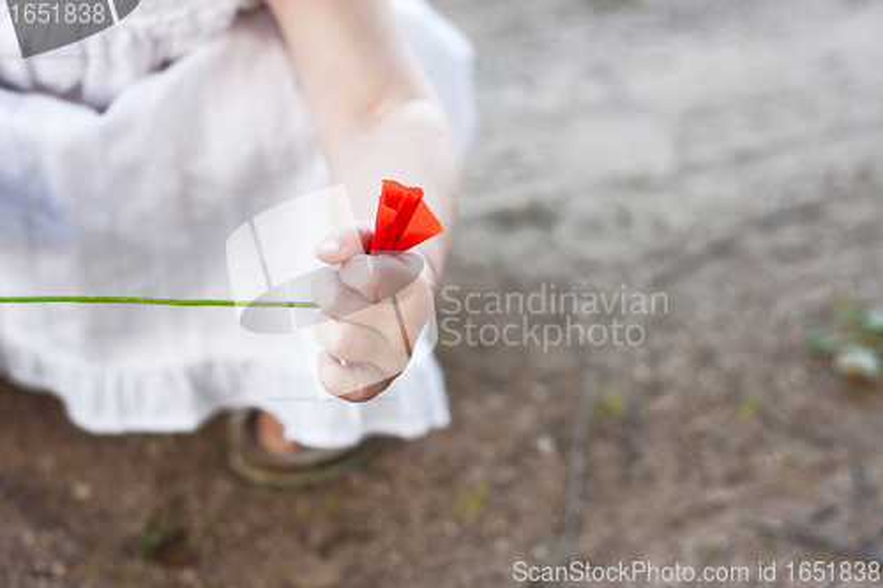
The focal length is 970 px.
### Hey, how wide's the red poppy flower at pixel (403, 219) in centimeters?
2.6cm

